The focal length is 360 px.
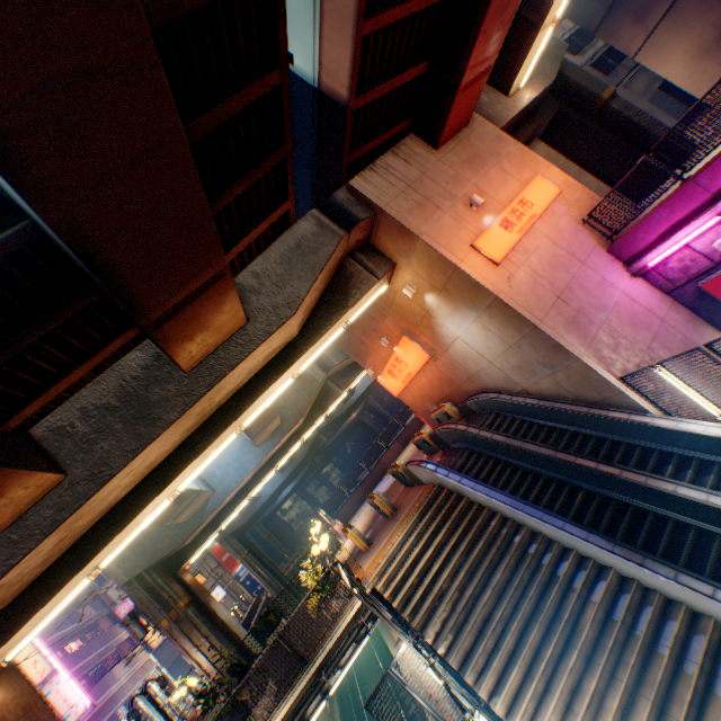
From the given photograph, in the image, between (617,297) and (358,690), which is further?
(358,690)

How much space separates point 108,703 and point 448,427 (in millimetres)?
36534

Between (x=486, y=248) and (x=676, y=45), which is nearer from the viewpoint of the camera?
(x=486, y=248)

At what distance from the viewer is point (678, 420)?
952cm

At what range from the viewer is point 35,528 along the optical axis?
25.0 ft

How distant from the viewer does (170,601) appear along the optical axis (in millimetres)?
19047

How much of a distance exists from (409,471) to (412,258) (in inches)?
333

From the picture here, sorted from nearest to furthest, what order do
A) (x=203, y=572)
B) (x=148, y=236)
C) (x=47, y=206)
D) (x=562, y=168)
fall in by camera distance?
(x=47, y=206), (x=148, y=236), (x=562, y=168), (x=203, y=572)

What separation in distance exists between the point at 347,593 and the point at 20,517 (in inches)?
364

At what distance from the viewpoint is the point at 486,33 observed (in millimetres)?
9891

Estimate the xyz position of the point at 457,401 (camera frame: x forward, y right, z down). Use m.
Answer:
(17.44, 4.71, 1.99)

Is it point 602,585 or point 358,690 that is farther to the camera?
point 358,690

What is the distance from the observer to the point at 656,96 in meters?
31.5

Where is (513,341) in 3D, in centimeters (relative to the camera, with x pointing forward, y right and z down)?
(1191, 504, -61)

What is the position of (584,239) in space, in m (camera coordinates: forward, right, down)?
(12.30, 7.63, -4.13)

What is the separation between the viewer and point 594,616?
798 centimetres

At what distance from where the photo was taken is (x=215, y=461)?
21.5 meters

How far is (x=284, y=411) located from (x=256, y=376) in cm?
1269

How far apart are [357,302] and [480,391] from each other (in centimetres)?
677

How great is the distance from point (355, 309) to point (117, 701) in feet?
128

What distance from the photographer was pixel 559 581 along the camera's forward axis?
8812 mm

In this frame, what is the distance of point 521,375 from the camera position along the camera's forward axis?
12875 millimetres

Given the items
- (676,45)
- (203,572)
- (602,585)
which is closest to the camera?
(602,585)
